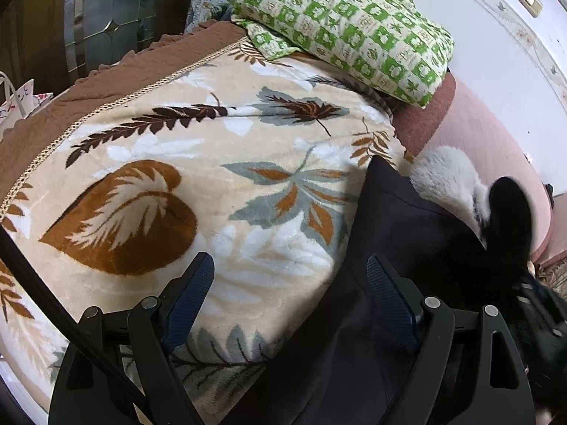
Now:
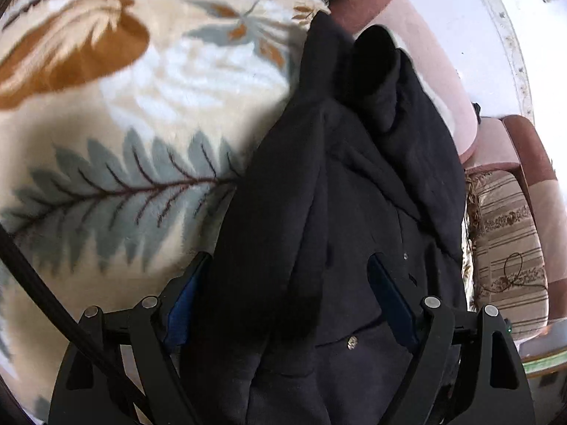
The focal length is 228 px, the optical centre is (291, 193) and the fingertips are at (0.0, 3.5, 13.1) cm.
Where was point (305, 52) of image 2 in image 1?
[359, 208]
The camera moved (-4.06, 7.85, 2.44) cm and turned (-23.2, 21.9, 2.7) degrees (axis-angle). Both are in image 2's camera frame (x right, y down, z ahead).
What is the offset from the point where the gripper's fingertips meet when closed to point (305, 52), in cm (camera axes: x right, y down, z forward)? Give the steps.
Match in image 1: (359, 208)
Lens distortion: too large to triangulate
Depth by eye ≈ 21.5 cm
Right of the camera ≈ 1.5 cm
Down from the camera ≈ -15.5 cm
Offset = (right, down, depth) − fingertips = (1.5, -15.5, 21.5) − (0.0, 3.5, 13.1) = (1.5, -19.0, 8.4) cm
Between the fingers? no
